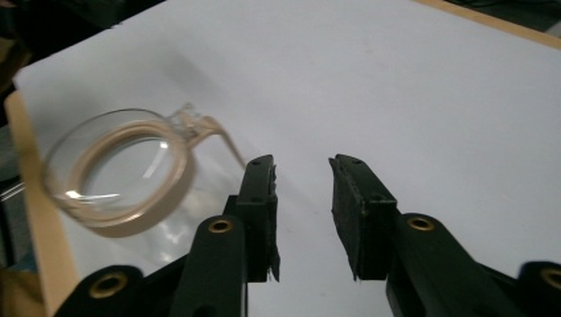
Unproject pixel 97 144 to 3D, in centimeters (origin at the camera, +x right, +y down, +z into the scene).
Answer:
(-12.4, -0.9, 19.4)

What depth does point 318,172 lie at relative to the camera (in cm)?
26.5

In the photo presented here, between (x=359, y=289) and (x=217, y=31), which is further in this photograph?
(x=217, y=31)

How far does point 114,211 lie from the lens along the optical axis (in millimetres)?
162

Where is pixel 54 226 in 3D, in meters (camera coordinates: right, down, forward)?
(-0.214, 0.065, 0.272)

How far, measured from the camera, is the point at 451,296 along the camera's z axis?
46mm

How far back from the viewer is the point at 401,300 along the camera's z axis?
62 mm

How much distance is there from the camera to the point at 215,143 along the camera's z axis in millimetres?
302

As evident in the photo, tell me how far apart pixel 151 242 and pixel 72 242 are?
7.7 cm

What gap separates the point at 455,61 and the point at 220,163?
28.6cm

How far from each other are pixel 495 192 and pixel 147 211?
259mm

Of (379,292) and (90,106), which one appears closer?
(379,292)

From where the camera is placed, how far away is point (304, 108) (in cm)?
31.2

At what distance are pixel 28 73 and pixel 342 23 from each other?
465 mm

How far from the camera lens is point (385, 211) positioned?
0.232ft

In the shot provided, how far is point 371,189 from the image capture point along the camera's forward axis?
0.251 ft

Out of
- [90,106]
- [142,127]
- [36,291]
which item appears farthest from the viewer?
[90,106]
